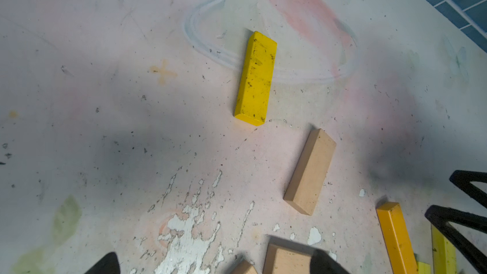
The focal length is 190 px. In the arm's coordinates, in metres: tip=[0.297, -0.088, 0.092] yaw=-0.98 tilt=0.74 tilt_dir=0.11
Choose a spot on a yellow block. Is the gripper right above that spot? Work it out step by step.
Yellow block: pixel (250, 111)
Going straight down, the gripper lands at: (178, 221)
Error right in the picture ≈ 0.065 m
Error up in the picture ≈ 0.096 m
Picture right, in the arm's axes = (cos(yaw), sin(yaw)) = (cos(-0.98), sin(-0.98)) = (0.557, -0.830)
Picture up, in the arm's axes = (-sin(yaw), cos(yaw)) = (0.830, 0.557)
Move = error right × picture right + error up × picture up = 0.065 × (0.557, -0.830) + 0.096 × (0.830, 0.557) = (0.116, 0.000) m
Goal = tip + move = (0.297, -0.088) + (0.116, 0.000) = (0.413, -0.088) m
Distance to move = √(0.116² + 0.000²) = 0.116 m
Lined up (within 0.02 m)? 0.116 ≥ 0.02, so no
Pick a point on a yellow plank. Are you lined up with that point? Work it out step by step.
Yellow plank: pixel (443, 248)
Going straight down, the gripper lands at: (178, 221)
Error right in the picture ≈ 0.405 m
Error up in the picture ≈ -0.066 m
Picture right, in the arm's axes = (cos(yaw), sin(yaw)) = (cos(-0.98), sin(-0.98)) = (0.557, -0.830)
Picture up, in the arm's axes = (-sin(yaw), cos(yaw)) = (0.830, 0.557)
Move = error right × picture right + error up × picture up = 0.405 × (0.557, -0.830) + (-0.066) × (0.830, 0.557) = (0.171, -0.373) m
Goal = tip + move = (0.297, -0.088) + (0.171, -0.373) = (0.468, -0.461) m
Distance to move = √(0.171² + (-0.373)²) = 0.410 m
Lined up (within 0.02 m)? 0.410 ≥ 0.02, so no
